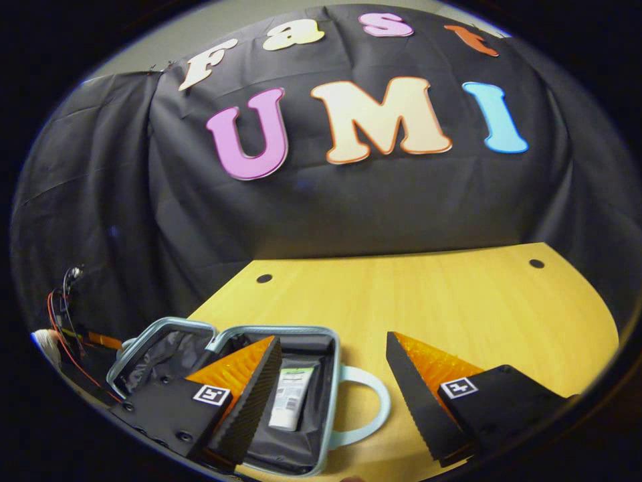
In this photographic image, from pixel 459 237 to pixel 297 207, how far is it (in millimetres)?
524

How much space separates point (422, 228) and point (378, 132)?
0.346 meters

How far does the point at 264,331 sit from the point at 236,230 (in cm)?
50.0

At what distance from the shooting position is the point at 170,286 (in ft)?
2.581

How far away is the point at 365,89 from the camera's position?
46.1 cm

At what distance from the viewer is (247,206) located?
69.1 centimetres

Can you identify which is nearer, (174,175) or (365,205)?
(365,205)

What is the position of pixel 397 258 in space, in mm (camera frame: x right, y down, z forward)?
(241, 63, 638)

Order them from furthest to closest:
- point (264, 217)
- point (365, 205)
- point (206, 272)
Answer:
point (206, 272)
point (264, 217)
point (365, 205)

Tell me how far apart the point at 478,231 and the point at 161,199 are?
1260mm

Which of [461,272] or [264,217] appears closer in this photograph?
[461,272]

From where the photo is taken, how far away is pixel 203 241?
800mm

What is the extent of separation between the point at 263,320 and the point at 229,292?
219 millimetres

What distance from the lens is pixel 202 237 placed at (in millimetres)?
794

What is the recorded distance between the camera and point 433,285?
0.464m

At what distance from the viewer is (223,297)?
23.51 inches

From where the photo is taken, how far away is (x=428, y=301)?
0.418m

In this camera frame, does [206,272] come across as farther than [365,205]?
Yes

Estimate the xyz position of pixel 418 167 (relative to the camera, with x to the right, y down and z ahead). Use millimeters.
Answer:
(268, -236, 517)

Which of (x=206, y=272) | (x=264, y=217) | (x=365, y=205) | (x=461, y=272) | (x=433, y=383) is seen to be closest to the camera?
(x=433, y=383)

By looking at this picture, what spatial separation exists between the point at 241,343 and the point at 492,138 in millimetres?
882

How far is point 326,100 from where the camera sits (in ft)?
1.637

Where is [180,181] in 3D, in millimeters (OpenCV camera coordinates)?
(-580, -281, 704)
